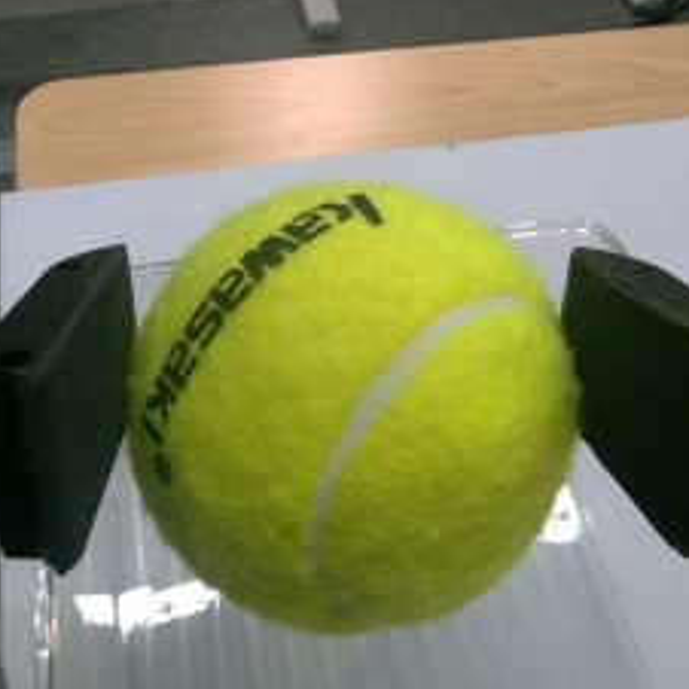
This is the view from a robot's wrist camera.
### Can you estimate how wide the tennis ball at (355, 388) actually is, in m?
0.054

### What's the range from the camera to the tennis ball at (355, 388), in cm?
6.7

